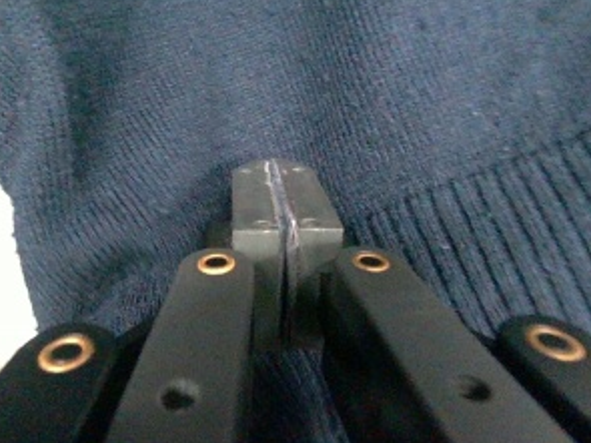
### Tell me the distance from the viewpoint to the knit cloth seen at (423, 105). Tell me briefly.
14.0 cm.

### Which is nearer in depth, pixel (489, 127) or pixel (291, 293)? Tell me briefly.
Pixel (291, 293), by the look of it.

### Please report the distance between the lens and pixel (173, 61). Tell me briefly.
14.2 cm, roughly.

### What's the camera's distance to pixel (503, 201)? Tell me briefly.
Somewhere near 13.1 cm.

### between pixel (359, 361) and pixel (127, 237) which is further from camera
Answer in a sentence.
Pixel (127, 237) is further away.

